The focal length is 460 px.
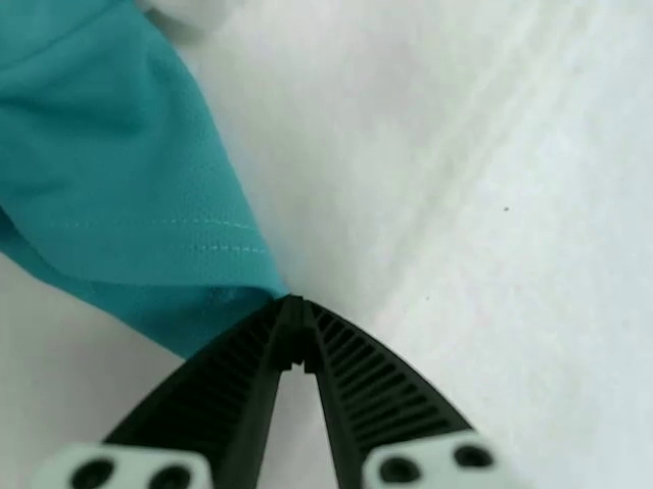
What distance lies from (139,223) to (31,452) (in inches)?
3.64

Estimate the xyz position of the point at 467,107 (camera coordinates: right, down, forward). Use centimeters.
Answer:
(3.5, -3.4, 11.4)

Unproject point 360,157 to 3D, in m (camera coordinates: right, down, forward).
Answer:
(0.009, -0.022, 0.117)

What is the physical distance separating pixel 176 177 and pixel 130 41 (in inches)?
1.23

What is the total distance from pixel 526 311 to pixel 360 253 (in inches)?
1.78

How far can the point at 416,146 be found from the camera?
115 millimetres

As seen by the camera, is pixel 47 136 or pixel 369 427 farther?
pixel 47 136

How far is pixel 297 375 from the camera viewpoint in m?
0.130

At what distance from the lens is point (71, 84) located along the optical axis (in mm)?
105

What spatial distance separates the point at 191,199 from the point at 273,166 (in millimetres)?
22

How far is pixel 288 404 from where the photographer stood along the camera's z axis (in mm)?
129

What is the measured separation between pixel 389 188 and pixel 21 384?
0.124 meters

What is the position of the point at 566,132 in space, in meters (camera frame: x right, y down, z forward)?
(0.058, -0.027, 0.112)

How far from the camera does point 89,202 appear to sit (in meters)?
0.111

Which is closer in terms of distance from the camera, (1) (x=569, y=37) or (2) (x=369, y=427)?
(2) (x=369, y=427)

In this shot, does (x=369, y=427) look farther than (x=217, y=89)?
No

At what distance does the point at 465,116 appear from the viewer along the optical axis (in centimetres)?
11.5

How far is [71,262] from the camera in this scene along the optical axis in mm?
113

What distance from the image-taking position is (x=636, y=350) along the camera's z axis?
4.68 inches

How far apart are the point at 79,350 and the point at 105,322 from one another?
1.1cm

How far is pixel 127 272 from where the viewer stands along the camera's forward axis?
0.113 m
